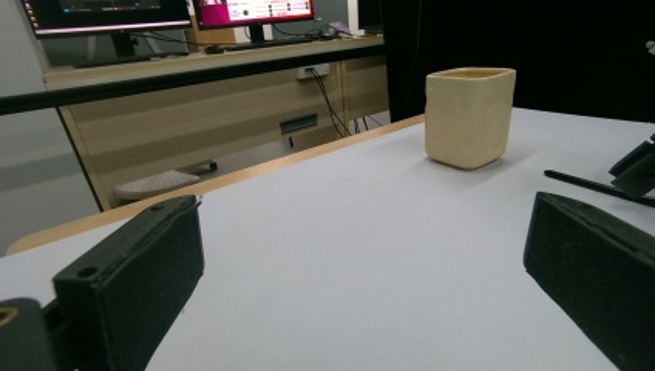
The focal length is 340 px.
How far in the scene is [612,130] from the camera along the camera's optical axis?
488 millimetres

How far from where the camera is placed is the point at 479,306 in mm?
215

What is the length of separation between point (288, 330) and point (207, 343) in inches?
1.98

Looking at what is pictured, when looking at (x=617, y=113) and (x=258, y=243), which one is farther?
(x=617, y=113)

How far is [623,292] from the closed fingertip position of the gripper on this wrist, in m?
0.07

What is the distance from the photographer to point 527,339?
0.621 feet

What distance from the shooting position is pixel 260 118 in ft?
5.04

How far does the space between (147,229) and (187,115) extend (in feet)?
4.65

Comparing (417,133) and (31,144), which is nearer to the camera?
(417,133)

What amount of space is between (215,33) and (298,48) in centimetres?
79.2

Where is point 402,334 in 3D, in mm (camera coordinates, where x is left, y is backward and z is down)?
(-44, -201, 90)

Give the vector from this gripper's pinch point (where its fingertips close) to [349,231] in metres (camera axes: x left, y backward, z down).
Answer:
(-0.010, -0.198, 0.035)

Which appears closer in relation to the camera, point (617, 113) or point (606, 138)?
point (606, 138)

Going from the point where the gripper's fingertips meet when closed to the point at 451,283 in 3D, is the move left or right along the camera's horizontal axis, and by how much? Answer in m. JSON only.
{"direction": "right", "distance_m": 0.078}

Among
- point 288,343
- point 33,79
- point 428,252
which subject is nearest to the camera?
point 288,343

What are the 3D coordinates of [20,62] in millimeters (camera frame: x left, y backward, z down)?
(914, -991, -365)

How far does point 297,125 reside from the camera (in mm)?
1652

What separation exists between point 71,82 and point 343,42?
3.335ft

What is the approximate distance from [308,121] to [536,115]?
3.909 ft

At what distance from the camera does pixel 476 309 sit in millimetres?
213

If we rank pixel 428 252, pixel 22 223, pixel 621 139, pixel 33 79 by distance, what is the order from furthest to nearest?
pixel 22 223 → pixel 33 79 → pixel 621 139 → pixel 428 252

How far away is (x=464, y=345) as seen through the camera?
19.0 centimetres

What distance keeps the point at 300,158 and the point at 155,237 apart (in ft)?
1.64

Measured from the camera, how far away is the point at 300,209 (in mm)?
358

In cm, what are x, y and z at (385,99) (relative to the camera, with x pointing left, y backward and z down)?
(-32.1, -188.8, -48.3)

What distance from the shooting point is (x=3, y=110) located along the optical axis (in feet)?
2.65

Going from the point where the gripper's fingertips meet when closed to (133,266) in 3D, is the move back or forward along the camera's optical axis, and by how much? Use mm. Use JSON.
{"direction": "back", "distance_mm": 52}
